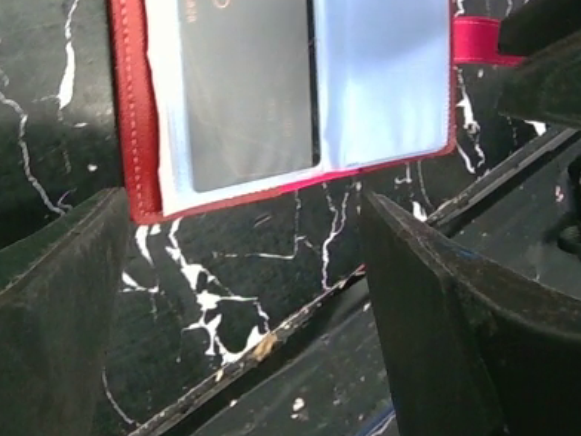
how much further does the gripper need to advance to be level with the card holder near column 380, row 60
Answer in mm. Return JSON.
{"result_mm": 93}
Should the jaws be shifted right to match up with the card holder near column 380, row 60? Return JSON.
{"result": true}
